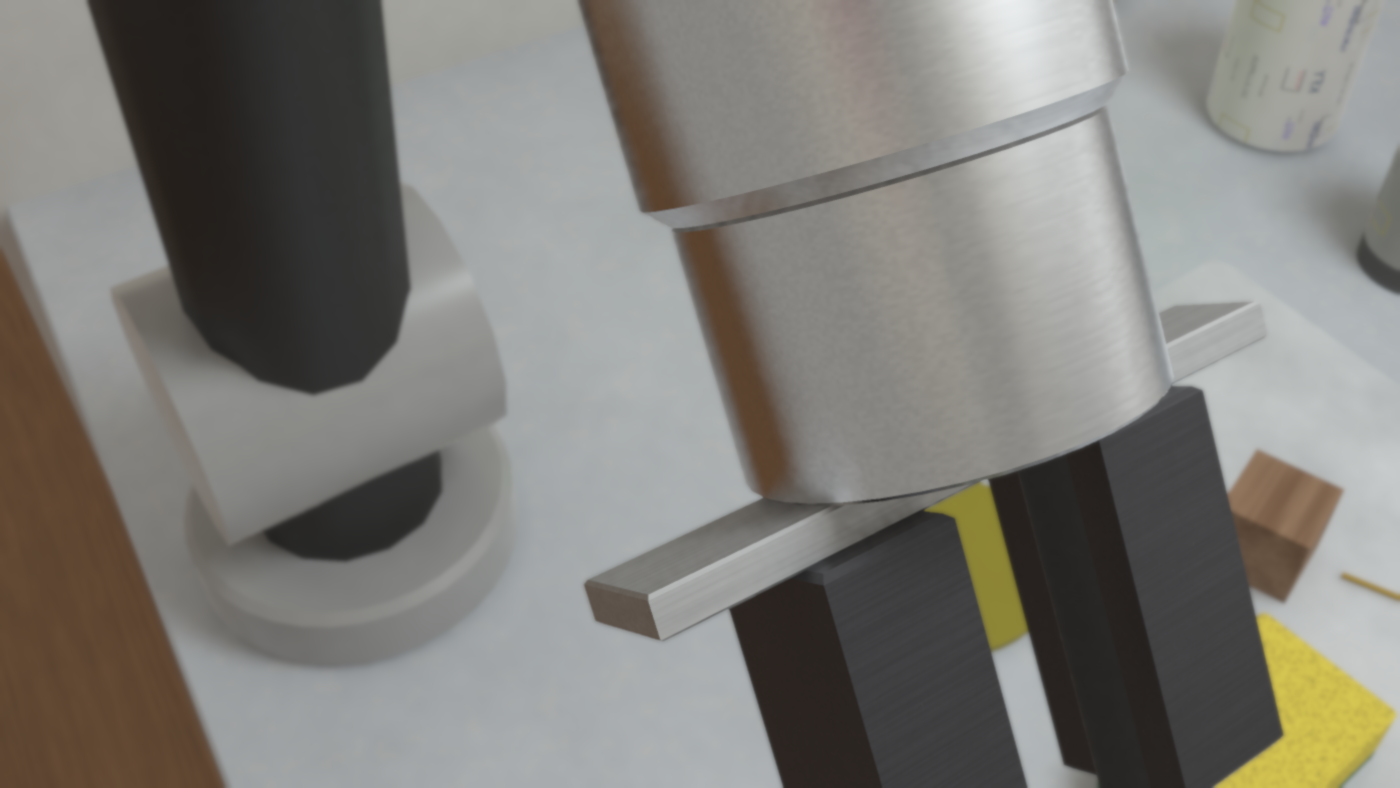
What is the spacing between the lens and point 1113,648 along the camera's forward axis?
0.22 m

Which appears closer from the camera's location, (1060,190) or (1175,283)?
(1060,190)

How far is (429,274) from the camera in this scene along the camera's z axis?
1.863 ft

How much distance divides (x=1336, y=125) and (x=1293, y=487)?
1.013 feet

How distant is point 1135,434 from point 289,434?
398 mm

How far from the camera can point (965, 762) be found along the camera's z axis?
19.4 cm

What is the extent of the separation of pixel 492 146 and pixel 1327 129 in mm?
472

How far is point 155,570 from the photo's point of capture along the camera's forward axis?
26.42 inches

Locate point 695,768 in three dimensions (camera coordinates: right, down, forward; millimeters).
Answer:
(-2, 148, 602)

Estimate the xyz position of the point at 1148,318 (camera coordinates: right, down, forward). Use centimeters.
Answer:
(5.6, -0.9, 19.1)

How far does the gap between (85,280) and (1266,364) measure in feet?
1.99

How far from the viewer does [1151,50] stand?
0.94 meters

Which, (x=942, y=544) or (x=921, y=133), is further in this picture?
(x=942, y=544)

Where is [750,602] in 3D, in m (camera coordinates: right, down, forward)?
(0.007, 0.027, 0.199)

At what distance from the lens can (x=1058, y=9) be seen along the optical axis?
174 mm

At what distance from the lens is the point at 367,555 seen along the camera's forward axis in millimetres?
631

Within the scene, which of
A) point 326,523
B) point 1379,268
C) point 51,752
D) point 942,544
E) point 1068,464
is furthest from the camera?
point 51,752

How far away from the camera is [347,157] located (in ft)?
1.53

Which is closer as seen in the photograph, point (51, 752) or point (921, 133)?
point (921, 133)

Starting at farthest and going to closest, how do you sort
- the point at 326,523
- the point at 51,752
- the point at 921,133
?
the point at 51,752 > the point at 326,523 > the point at 921,133

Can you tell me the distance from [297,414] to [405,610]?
0.360 feet

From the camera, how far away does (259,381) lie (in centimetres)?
54.1

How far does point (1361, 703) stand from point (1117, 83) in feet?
1.54
